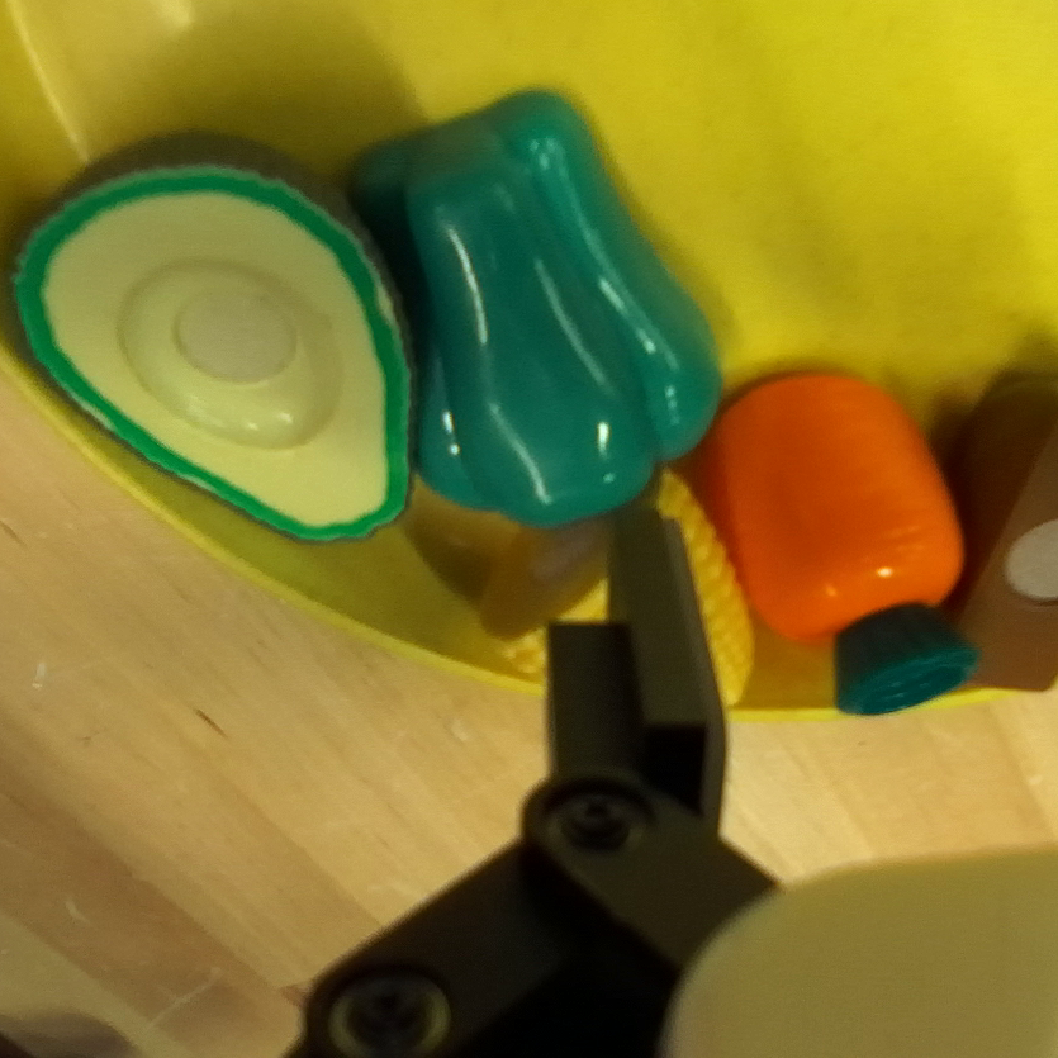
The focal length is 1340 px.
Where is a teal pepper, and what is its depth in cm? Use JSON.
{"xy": [559, 325], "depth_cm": 17.9}
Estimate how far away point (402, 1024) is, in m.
0.091
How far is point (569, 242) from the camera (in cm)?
17.7
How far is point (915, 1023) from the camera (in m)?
0.069
